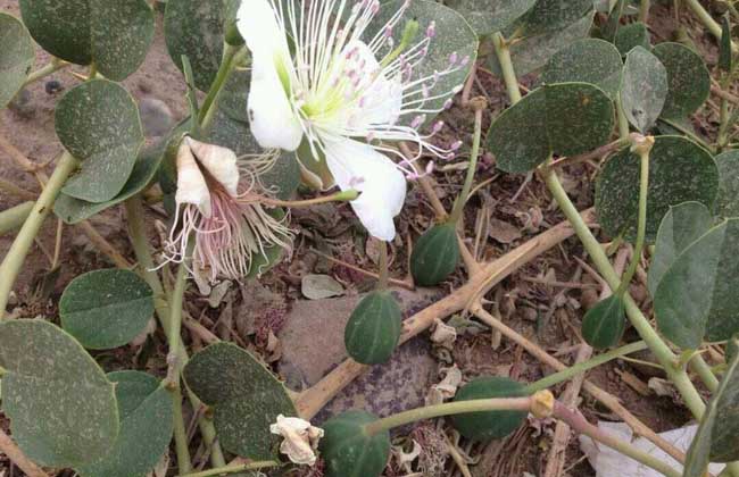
Input: At what distance from the camera does the round leaf at (665, 185) appear? I need it in centimeters.
Output: ~44.3 centimetres
Input: the depth at the wilted flower at (219, 215)? I need it in centimeters.
Output: ~39.9 centimetres
Input: The small rock at (330, 351) or the spot at pixel (249, 379): which one is nearer the camera?
Output: the spot at pixel (249, 379)
Input: Please report the distance between the lens and the spot at pixel (75, 315). I need it in centimeters.
Output: ~40.5 centimetres
Input: What distance separates the small rock at (330, 351) from the wilted flower at (219, 215)? I need it in centimeters.
Output: ~8.9 centimetres
Input: The white petal at (368, 183) — depth? I need it in centimeters.
Output: ~39.5 centimetres
